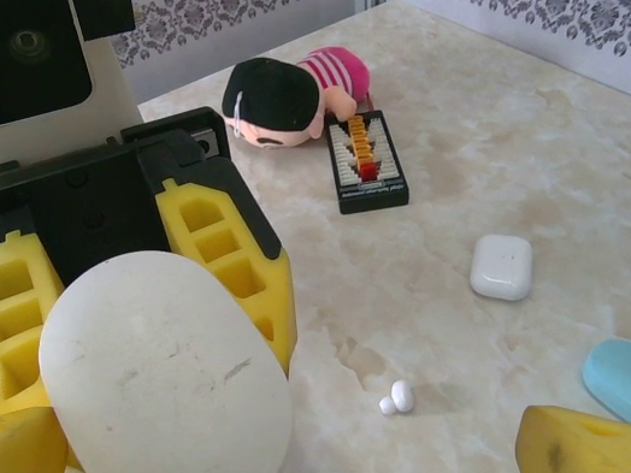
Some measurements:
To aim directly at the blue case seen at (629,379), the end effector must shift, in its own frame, down.
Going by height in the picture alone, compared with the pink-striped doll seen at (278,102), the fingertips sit lower.
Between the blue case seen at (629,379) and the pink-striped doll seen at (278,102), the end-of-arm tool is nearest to the blue case.
